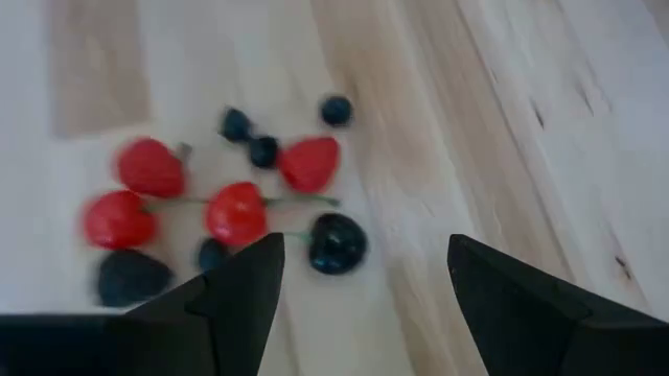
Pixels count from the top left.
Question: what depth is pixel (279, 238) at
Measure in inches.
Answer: Close to 4.0 inches.

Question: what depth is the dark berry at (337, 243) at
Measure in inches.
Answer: Close to 5.0 inches.

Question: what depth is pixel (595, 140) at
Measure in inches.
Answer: Close to 6.3 inches.

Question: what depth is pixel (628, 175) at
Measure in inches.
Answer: Close to 6.2 inches.

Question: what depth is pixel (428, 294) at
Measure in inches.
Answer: Close to 5.6 inches.

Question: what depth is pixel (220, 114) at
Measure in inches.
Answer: Close to 6.3 inches.

